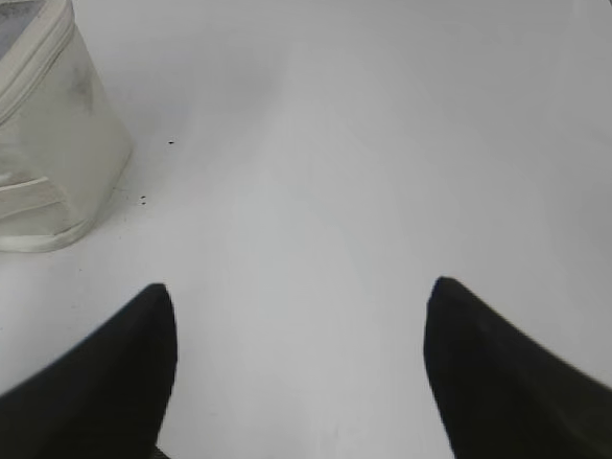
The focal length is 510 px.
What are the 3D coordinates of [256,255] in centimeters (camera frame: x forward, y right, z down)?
(40.1, -3.9, 2.0)

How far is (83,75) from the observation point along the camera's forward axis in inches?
14.53

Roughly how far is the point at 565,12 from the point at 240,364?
508 millimetres

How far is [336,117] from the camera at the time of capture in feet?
1.582

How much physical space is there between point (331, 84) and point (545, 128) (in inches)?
8.01

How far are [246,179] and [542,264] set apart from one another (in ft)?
0.805

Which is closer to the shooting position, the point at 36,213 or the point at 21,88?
the point at 21,88

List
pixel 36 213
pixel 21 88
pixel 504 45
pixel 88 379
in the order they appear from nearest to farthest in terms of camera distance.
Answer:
pixel 88 379 < pixel 21 88 < pixel 36 213 < pixel 504 45

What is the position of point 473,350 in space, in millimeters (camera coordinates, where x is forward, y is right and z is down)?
(93, 30, 22)

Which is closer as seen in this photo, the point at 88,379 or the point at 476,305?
the point at 88,379

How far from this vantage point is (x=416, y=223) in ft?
1.350

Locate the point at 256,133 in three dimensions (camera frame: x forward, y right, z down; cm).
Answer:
(47.5, -4.6, -9.0)

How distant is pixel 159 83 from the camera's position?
0.520m

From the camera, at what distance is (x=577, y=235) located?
39.8 cm

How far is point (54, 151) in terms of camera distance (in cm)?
35.4

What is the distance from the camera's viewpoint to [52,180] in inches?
14.20

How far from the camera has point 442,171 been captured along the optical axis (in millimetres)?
440

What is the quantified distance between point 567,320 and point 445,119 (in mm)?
207

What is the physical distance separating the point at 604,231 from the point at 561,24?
269mm

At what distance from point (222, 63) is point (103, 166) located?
18.6 cm

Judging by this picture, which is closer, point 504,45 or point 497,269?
point 497,269

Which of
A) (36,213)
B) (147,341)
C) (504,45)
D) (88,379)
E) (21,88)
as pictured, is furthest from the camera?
(504,45)

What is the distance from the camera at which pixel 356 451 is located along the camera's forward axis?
31.9cm
